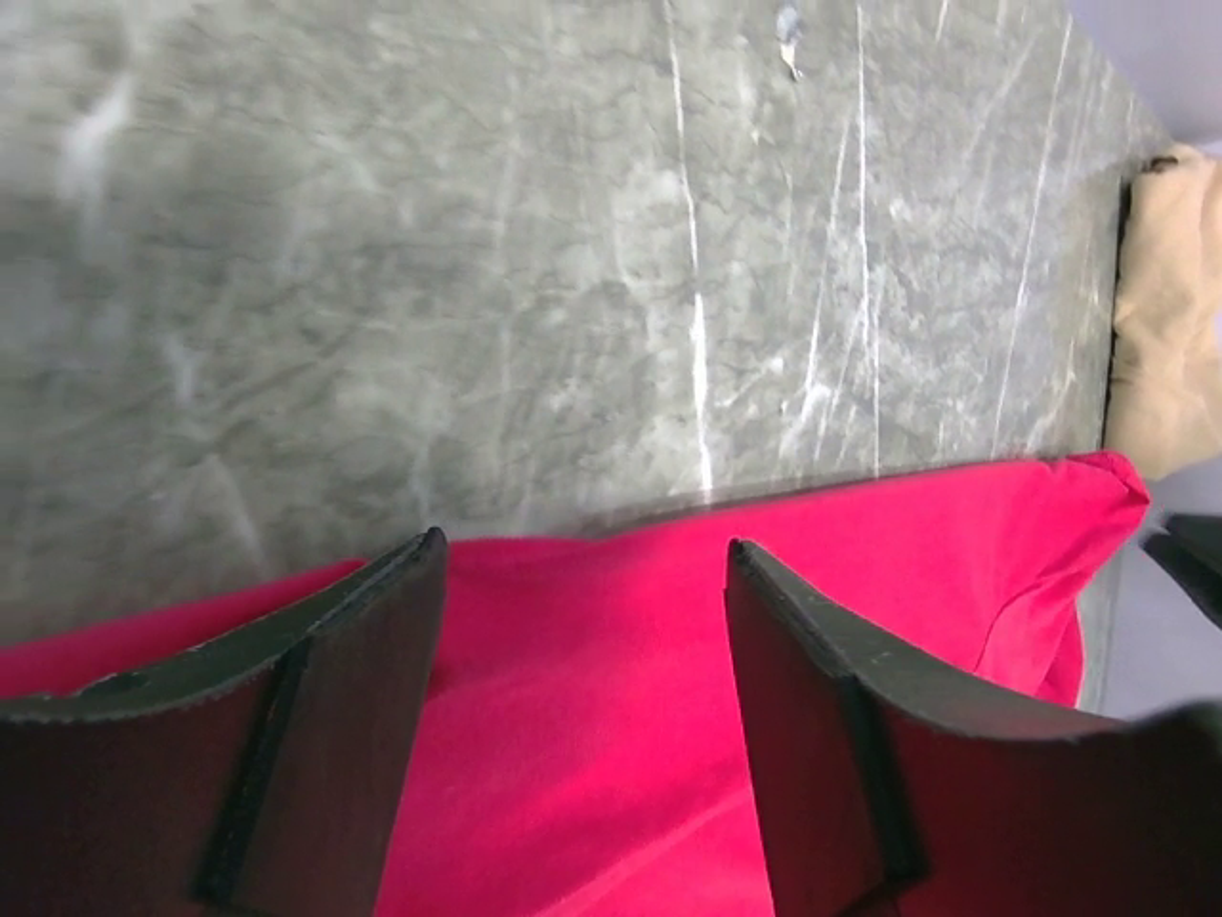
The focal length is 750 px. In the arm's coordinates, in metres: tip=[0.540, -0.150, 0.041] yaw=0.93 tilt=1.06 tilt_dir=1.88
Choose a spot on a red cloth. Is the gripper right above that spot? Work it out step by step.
Red cloth: at (579, 768)
Going straight down, the gripper lands at: (506, 535)
Error right in the image ≈ 0.023 m
Error up in the image ≈ -0.063 m
Image right, in the arm's axes = (cos(yaw), sin(yaw)) = (cos(0.93), sin(0.93)) = (0.598, 0.802)
Image up, in the arm's axes = (-sin(yaw), cos(yaw)) = (-0.802, 0.598)
Move = error right × image right + error up × image up = 0.023 × (0.598, 0.802) + (-0.063) × (-0.802, 0.598) = (0.064, -0.019) m
Goal = tip + move = (0.540, -0.150) + (0.064, -0.019) = (0.604, -0.169) m
Distance to move = √(0.064² + (-0.019)²) = 0.067 m
Lined up (within 0.02 m)? 0.067 ≥ 0.02, so no
